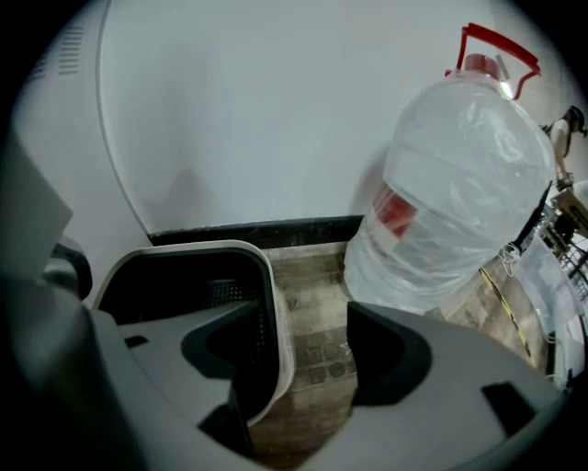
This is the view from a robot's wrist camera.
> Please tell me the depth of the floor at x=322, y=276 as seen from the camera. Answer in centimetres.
35.0 centimetres
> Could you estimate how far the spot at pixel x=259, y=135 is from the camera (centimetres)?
22.2 centimetres
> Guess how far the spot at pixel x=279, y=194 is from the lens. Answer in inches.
12.1 inches
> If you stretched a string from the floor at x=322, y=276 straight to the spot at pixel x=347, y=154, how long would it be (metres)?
0.300 metres
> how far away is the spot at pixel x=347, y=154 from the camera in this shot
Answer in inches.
10.4 inches
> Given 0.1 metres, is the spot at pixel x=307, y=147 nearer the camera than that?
no
